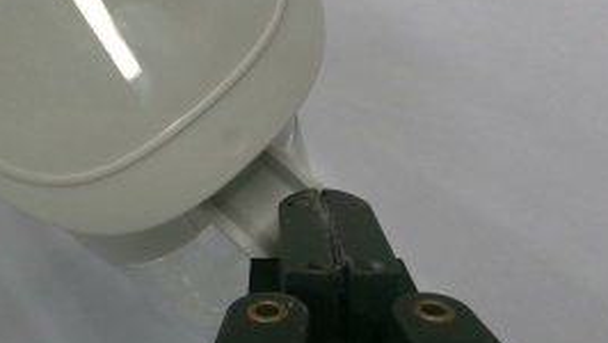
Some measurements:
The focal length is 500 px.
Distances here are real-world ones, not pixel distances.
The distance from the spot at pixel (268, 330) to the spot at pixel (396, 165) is 15.1 centimetres.
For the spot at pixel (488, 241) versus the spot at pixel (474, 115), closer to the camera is the spot at pixel (488, 241).
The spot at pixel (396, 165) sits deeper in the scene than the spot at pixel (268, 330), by 14.3 centimetres.
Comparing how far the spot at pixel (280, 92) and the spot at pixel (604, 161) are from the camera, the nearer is the spot at pixel (280, 92).
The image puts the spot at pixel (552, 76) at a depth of 22.0 centimetres.
